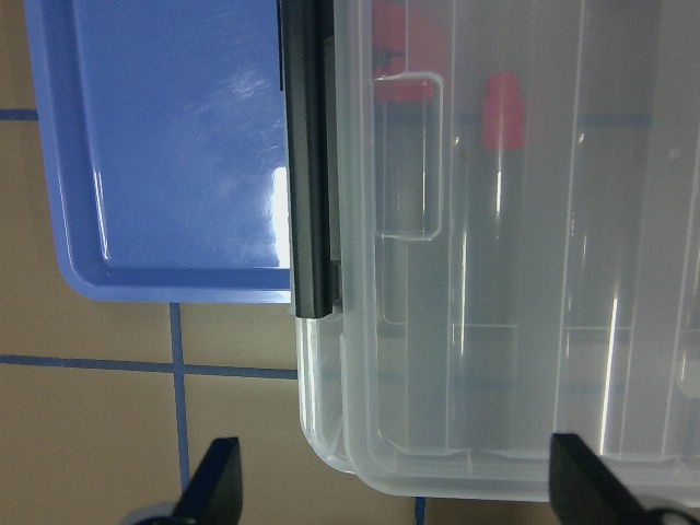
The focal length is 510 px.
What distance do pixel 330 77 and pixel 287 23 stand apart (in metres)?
0.033

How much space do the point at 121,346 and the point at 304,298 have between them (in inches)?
11.85

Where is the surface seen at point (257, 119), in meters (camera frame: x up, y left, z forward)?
(0.124, 0.082, 0.434)

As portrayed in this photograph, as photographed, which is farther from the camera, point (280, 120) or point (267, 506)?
point (267, 506)

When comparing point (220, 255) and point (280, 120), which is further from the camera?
point (220, 255)

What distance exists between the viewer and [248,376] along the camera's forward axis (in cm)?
49.1

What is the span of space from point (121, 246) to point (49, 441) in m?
0.234

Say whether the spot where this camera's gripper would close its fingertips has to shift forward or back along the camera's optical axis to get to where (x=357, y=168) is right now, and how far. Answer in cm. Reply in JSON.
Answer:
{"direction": "forward", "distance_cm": 10.5}

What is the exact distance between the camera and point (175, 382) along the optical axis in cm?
50.0

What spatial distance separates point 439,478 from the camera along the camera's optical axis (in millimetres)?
296

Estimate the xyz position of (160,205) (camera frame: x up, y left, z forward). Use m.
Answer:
(0.054, 0.174, 0.458)

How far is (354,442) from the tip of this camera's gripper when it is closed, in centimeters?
15.5

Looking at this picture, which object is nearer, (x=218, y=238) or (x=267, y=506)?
(x=218, y=238)

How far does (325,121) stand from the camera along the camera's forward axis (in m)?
0.261

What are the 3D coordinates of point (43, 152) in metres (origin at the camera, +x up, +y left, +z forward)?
(0.095, 0.263, 0.429)

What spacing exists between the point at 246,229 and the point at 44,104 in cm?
19.3

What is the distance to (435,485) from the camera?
0.296 metres

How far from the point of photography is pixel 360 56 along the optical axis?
0.254 m

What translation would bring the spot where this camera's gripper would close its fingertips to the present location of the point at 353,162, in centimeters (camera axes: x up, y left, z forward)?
(11.1, 1.2, 10.5)

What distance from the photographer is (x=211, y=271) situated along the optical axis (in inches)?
18.31

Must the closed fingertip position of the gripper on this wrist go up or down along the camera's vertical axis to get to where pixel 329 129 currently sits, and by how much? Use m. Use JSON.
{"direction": "up", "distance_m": 0.127}

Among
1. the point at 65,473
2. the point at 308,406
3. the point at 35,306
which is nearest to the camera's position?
the point at 308,406

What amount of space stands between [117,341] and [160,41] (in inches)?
11.06

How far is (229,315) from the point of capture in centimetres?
47.8

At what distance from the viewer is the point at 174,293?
44.9cm

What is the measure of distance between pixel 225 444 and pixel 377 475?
182 mm

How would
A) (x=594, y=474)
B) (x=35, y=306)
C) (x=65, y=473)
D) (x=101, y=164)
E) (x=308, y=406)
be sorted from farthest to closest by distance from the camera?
(x=65, y=473) > (x=35, y=306) > (x=101, y=164) > (x=308, y=406) > (x=594, y=474)
